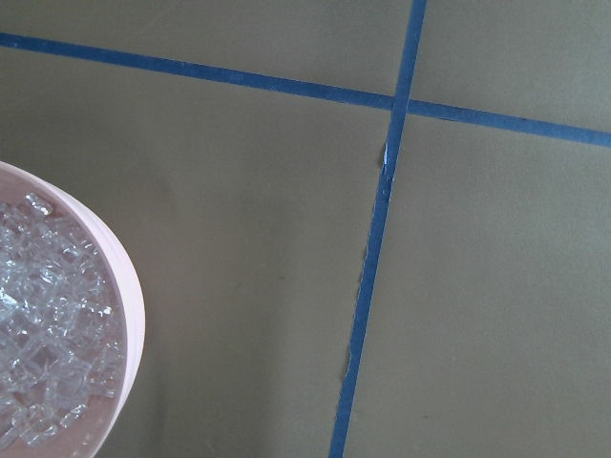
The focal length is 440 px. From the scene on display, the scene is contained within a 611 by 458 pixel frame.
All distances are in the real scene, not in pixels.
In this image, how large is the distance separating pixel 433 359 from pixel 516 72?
0.701ft

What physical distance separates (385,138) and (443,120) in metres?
0.043

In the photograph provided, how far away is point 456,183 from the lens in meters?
0.317

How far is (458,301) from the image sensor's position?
1.047ft

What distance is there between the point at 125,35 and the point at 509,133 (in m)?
0.288

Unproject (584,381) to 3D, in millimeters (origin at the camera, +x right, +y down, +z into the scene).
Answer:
(201, 111, 318)

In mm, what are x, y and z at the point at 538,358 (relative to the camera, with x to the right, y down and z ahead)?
(168, 95, 318)

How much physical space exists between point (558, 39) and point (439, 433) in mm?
296

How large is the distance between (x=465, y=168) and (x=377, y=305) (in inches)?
4.62

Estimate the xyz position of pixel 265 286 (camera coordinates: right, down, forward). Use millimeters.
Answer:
(-30, 43, 324)

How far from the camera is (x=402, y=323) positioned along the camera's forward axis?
321mm

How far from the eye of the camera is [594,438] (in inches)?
12.53

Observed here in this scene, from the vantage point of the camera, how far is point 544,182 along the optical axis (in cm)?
31.5

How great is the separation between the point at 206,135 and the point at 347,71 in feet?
0.368

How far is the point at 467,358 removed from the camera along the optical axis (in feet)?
1.050

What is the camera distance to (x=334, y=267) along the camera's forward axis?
322 millimetres

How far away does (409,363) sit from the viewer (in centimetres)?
32.1

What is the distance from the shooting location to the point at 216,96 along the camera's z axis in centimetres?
32.2
